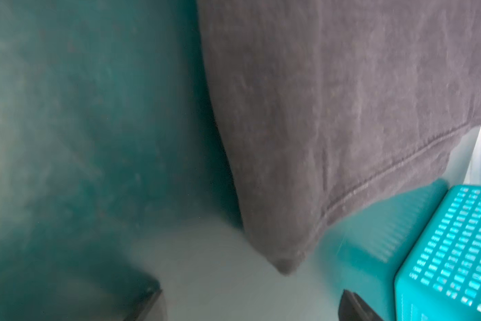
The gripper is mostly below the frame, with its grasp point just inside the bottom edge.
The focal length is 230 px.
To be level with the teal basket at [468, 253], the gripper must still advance 15.4 centimeters.
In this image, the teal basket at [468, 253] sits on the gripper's right.
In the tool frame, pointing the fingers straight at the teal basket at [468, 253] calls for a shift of 27.5 centimeters right and 11.4 centimeters down.
